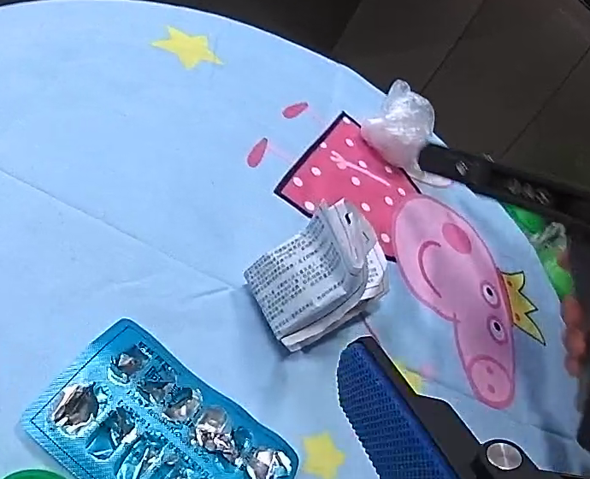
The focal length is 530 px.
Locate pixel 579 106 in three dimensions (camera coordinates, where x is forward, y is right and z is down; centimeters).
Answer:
(122.0, 78.1, -31.9)

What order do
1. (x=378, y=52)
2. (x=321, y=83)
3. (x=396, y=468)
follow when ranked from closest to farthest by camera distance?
1. (x=396, y=468)
2. (x=321, y=83)
3. (x=378, y=52)

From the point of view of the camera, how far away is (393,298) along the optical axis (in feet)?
1.00

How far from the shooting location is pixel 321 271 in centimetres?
22.5

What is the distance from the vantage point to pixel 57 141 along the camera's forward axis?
24.8 centimetres

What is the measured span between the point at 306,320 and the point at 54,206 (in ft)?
0.41

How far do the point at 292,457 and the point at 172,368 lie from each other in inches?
2.48

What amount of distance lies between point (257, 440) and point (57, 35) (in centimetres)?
27.1

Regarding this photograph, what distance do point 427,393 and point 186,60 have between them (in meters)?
0.26

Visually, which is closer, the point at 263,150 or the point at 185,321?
the point at 185,321

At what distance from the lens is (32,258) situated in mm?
204

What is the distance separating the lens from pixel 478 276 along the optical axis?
364 millimetres

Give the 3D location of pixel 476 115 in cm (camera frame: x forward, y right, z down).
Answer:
(142.2, 53.8, -33.3)

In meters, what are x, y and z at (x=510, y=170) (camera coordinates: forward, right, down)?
(0.247, 0.111, -0.031)

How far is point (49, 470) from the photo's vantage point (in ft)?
0.53

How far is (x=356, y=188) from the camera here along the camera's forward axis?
0.35 m

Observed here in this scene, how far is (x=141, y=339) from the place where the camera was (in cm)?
20.5

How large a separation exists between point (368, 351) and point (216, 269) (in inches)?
5.90

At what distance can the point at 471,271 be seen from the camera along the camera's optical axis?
14.27 inches

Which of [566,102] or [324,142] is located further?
[566,102]

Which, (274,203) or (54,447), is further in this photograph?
(274,203)

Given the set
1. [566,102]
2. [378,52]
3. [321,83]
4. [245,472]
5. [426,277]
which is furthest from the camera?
[378,52]

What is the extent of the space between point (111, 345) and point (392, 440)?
0.13 meters
